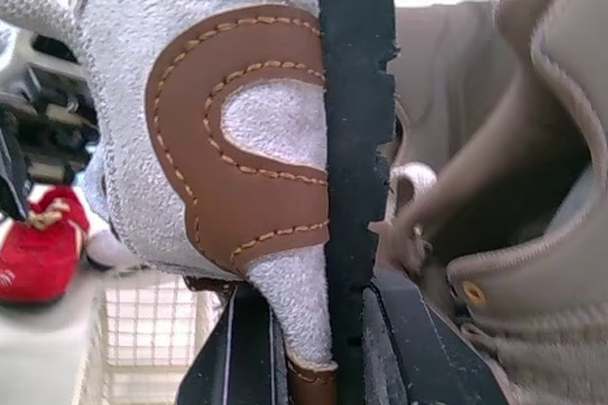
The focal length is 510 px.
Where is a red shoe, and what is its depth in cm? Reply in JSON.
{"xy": [33, 269], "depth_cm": 45.6}
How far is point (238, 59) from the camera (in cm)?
6.5
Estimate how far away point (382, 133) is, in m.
0.075
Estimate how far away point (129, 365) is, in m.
0.376
